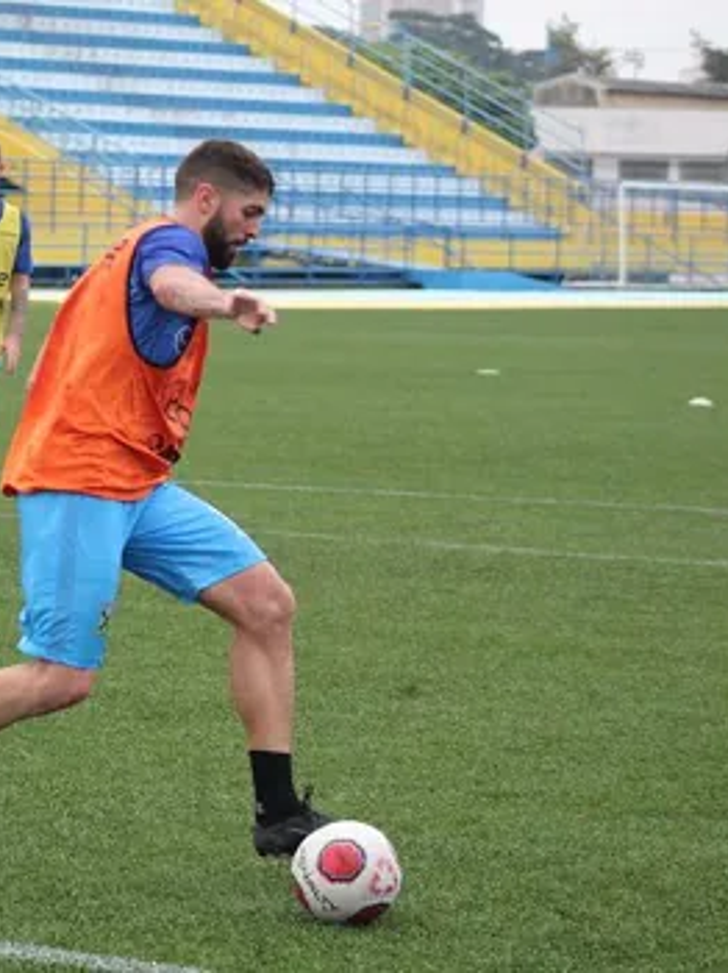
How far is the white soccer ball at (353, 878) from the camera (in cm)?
592.2
